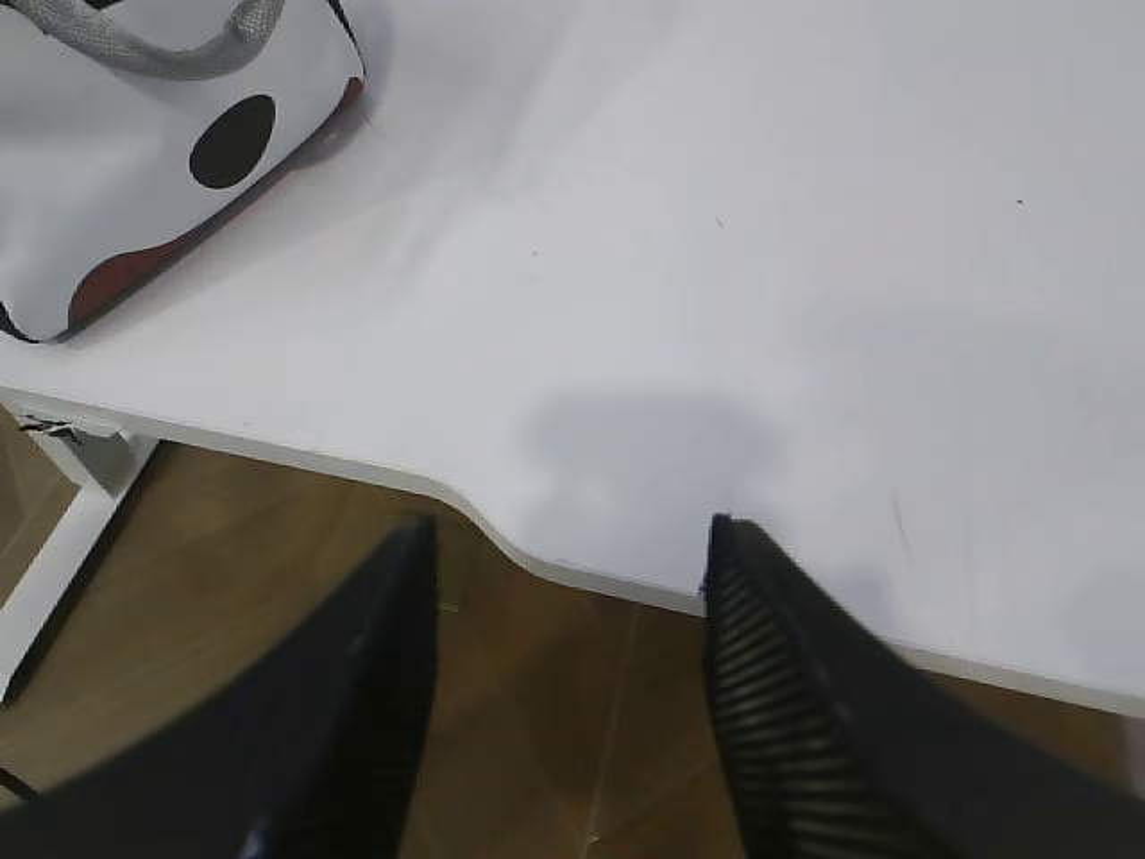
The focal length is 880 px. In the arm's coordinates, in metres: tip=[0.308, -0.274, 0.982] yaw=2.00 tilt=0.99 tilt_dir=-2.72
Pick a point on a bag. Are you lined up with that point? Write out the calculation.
Bag: pixel (149, 111)
Where the gripper would land if it went straight down: (558, 794)
Gap right in the image ≈ -0.163 m
Gap up in the image ≈ 0.249 m
Image right, in the arm's axes = (cos(yaw), sin(yaw)) = (cos(2.00), sin(2.00)) = (-0.416, 0.909)
Image up, in the arm's axes = (-sin(yaw), cos(yaw)) = (-0.909, -0.416)
Move = gap right × image right + gap up × image up = -0.163 × (-0.416, 0.909) + 0.249 × (-0.909, -0.416) = (-0.159, -0.252) m
New position = tip + move = (0.308, -0.274) + (-0.159, -0.252) = (0.149, -0.526) m
Distance to move = √((-0.159)² + (-0.252)²) = 0.298 m
Lined up (within 0.02 m)? 0.298 ≥ 0.02, so no
